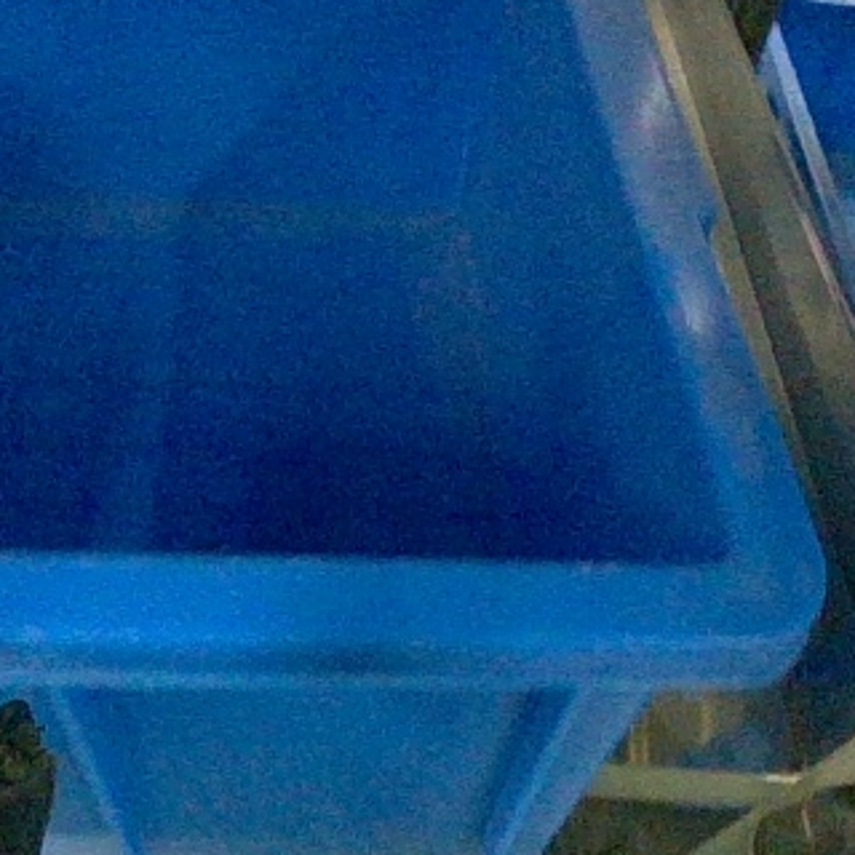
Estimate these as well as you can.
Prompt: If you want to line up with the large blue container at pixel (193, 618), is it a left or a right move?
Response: left

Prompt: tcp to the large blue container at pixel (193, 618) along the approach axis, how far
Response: 60 mm

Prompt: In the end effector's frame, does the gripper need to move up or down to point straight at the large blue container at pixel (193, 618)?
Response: down

